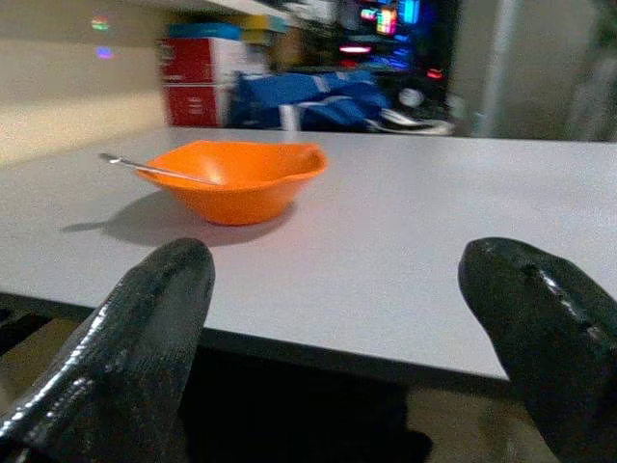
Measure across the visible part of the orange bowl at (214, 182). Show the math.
Real size ≈ 13.9 cm
Endpoints: (149, 181), (302, 185)
Size in pixels = sqrt((302 - 149)^2 + (185 - 181)^2) = 153 px
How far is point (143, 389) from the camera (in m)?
0.062
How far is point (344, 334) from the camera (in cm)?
23.6
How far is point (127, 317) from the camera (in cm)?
6.1
